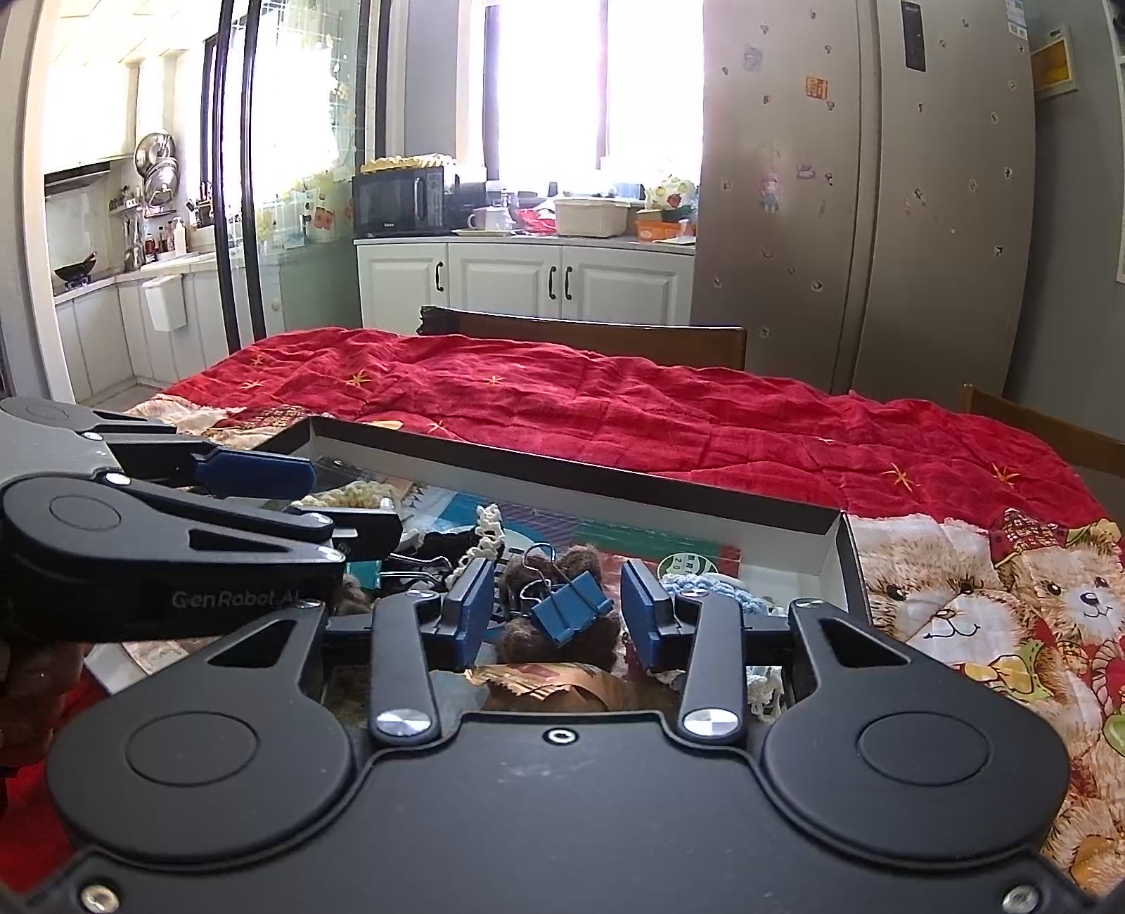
1. Give me the width of the blue binder clip @ <569, 608>, please.
17mm
2. Looking at this photo, what's the depth of the blue binder clip @ <569, 608>?
1. 173mm 2. 30mm 3. 54mm 4. 97mm
1
